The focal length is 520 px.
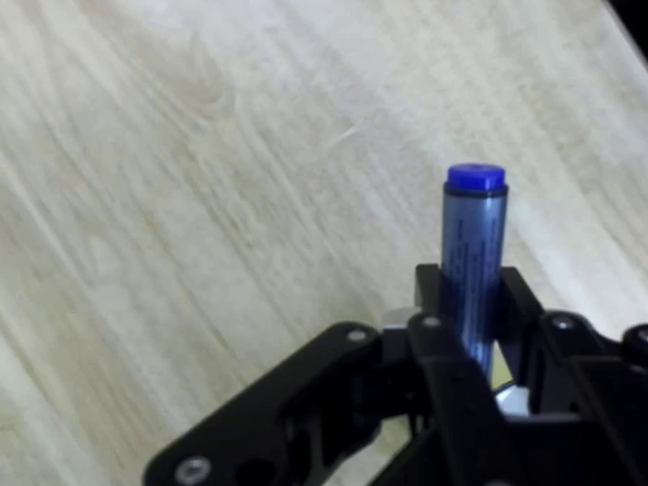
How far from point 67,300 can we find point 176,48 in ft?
0.571

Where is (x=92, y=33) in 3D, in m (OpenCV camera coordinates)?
(-0.145, -0.132, 0.347)

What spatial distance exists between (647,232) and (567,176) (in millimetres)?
68

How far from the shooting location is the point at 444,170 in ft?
1.124

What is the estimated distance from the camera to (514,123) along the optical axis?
34.2 centimetres

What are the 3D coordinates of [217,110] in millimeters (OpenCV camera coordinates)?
(-68, -85, 345)

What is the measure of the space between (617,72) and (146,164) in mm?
320

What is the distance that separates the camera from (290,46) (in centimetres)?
34.5

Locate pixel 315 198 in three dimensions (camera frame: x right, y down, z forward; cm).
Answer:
(-0.5, -2.9, 34.4)

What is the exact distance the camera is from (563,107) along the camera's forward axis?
34.2 cm

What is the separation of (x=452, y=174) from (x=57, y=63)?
29.9 cm

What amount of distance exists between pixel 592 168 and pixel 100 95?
326mm

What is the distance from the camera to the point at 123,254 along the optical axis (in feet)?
1.134

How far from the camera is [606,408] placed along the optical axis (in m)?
0.086

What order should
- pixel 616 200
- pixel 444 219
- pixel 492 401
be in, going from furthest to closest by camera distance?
pixel 616 200, pixel 444 219, pixel 492 401

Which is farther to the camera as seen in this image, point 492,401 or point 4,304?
point 4,304

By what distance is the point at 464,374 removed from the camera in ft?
0.319

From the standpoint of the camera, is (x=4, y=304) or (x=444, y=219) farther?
(x=4, y=304)

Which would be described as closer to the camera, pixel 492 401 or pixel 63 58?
pixel 492 401

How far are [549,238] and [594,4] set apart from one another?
0.536 ft

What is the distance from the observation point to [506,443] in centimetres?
7.7

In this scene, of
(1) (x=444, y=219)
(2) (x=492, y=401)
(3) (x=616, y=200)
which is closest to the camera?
(2) (x=492, y=401)

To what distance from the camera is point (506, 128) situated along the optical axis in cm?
34.2
